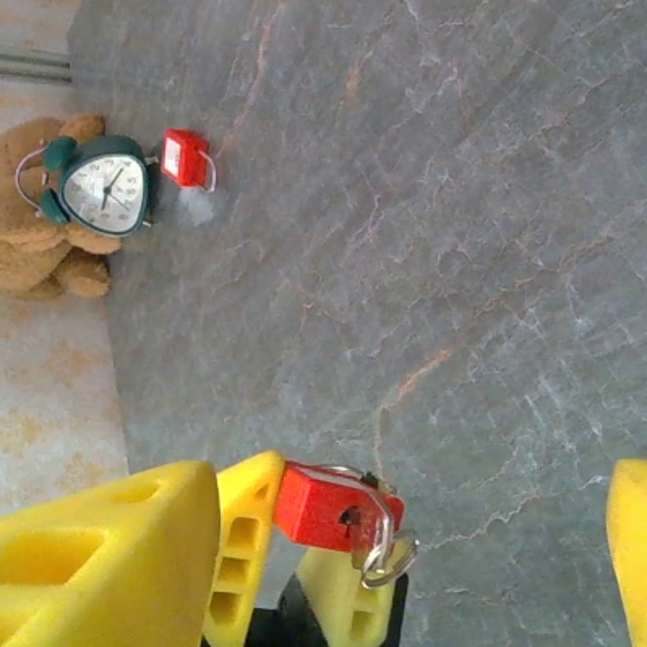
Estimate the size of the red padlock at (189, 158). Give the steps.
Real span: about 4.5 cm
Edge pixels: (186, 187), (192, 133)
Span in the image = sqrt((192 - 186)^2 + (187 - 133)^2) = 54 px
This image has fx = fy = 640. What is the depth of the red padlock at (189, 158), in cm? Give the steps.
Depth = focal length * real span / span in the image = 640 * 4.5 / 54 = 53.3 cm
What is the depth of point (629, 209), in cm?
24.9
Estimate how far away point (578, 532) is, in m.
0.276
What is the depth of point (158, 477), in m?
0.084
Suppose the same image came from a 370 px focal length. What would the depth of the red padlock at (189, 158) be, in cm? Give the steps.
Depth = focal length * real span / span in the image = 370 * 4.5 / 54 = 30.8 cm
